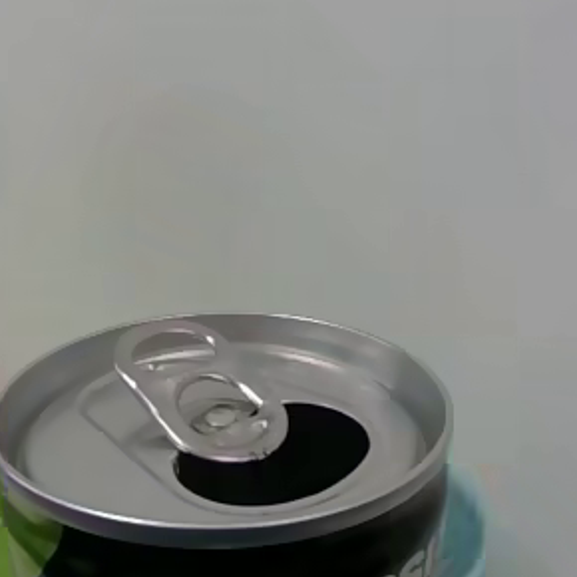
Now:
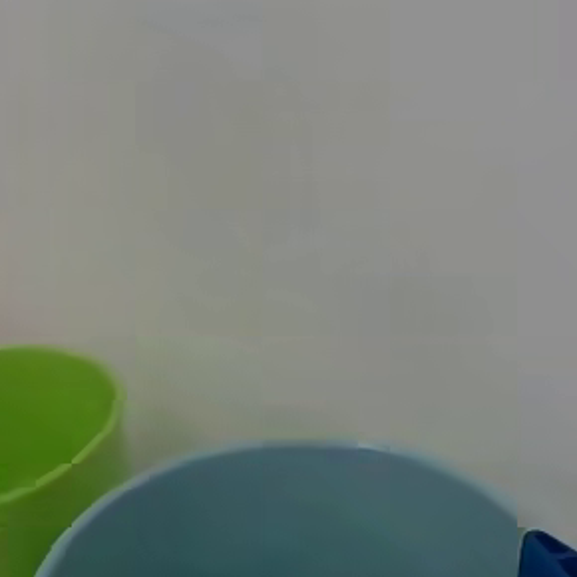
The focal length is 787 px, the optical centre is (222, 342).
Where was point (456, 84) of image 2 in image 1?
[364, 171]
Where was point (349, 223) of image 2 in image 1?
[291, 281]
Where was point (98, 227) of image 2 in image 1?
[77, 303]
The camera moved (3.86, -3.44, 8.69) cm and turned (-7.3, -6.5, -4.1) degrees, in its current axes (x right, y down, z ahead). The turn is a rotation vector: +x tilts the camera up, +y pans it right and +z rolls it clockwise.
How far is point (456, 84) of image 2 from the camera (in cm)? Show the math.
Same point in image 1: (364, 171)
Lens distortion: small
Corrected for the turn = (364, 171) rotated by (7.3, 6.5, 4.1) degrees = (482, 70)
Parallax in x = 482 - 456 = 26 px
Pixels from centre = 482 - 222 = 260 px
Depth = (focal length · move right - pixels from centre · move ahead) / parallax = (787 · 3.86 - 260 · 8.69) / 26 = (3037.82 - 2259.4) / 26 = 778.42 / 26 = 29.9 cm
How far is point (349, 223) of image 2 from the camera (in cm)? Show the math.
Same point in image 1: (291, 281)
Lens distortion: small
Corrected for the turn = (291, 281) rotated by (7.3, 6.5, 4.1) degrees = (392, 185)
Parallax in x = 392 - 349 = 43 px
Pixels from centre = 392 - 222 = 170 px
Depth = (focal length · move right - pixels from centre · move ahead) / parallax = (787 · 3.86 - 170 · 8.69) / 43 = (3037.82 - 1477.3) / 43 = 1560.52 / 43 = 36.3 cm
